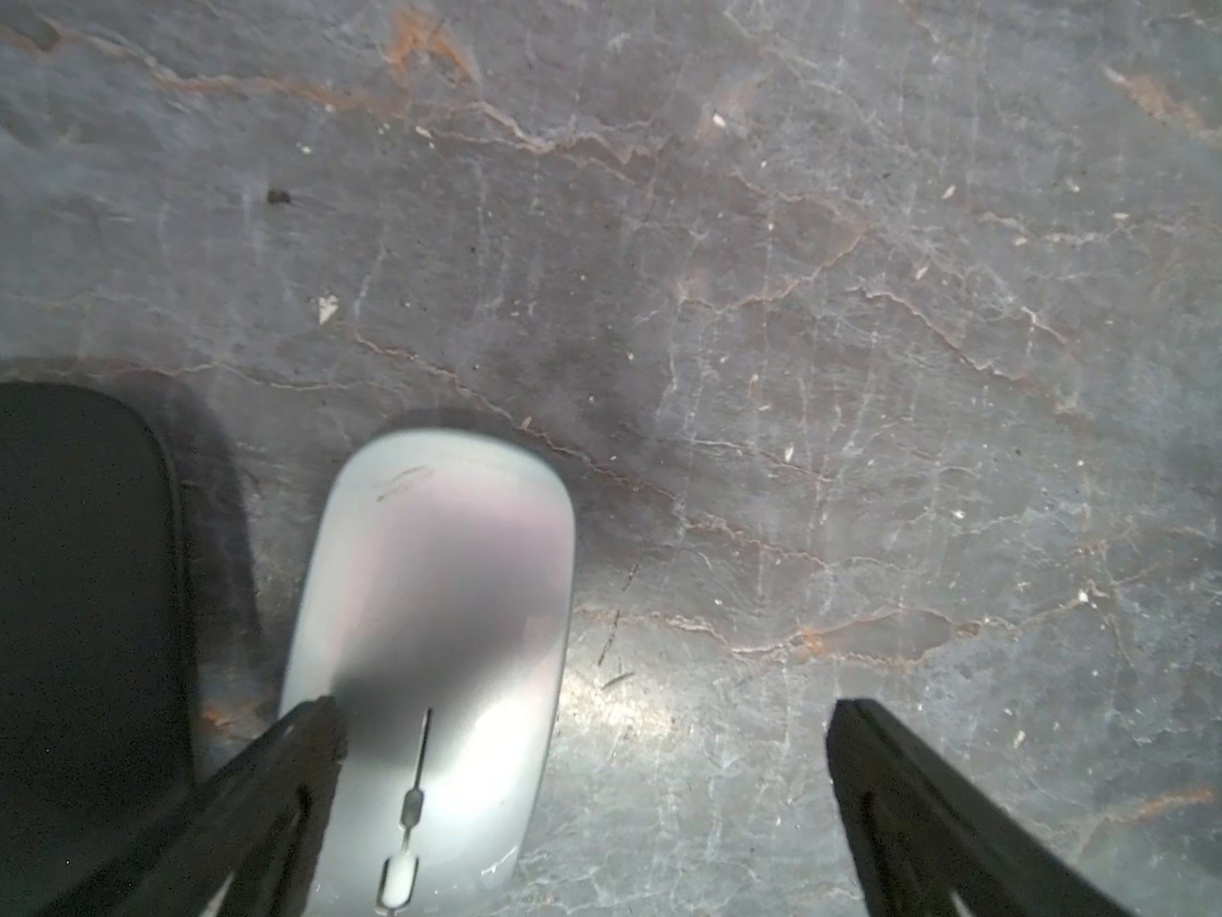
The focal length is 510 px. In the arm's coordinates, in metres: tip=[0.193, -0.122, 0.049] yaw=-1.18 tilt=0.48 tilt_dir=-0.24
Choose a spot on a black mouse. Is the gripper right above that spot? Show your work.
Black mouse: at (16, 628)
Going straight down, the gripper lands at: (550, 676)
Gap right in the image ≈ -0.091 m
Gap up in the image ≈ 0.024 m
Image right, in the arm's axes = (cos(yaw), sin(yaw)) = (cos(-1.18), sin(-1.18)) = (0.381, -0.925)
Image up, in the arm's axes = (-sin(yaw), cos(yaw)) = (0.925, 0.381)
Move = gap right × image right + gap up × image up = -0.091 × (0.381, -0.925) + 0.024 × (0.925, 0.381) = (-0.012, 0.093) m
Goal = tip + move = (0.193, -0.122) + (-0.012, 0.093) = (0.181, -0.029) m
Distance to move = √((-0.012)² + 0.093²) = 0.094 m
Lined up (within 0.02 m)? 0.094 ≥ 0.02, so no
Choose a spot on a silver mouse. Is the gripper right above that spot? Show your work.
Silver mouse: at (434, 606)
Going straight down, the gripper lands at: (550, 676)
Gap right in the image ≈ -0.024 m
Gap up in the image ≈ 0.018 m
Image right, in the arm's axes = (cos(yaw), sin(yaw)) = (cos(-1.18), sin(-1.18)) = (0.381, -0.925)
Image up, in the arm's axes = (-sin(yaw), cos(yaw)) = (0.925, 0.381)
Move = gap right × image right + gap up × image up = -0.024 × (0.381, -0.925) + 0.018 × (0.925, 0.381) = (0.008, 0.029) m
Goal = tip + move = (0.193, -0.122) + (0.008, 0.029) = (0.201, -0.093) m
Distance to move = √(0.008² + 0.029²) = 0.030 m
Lined up (within 0.02 m)? 0.030 ≥ 0.02, so no
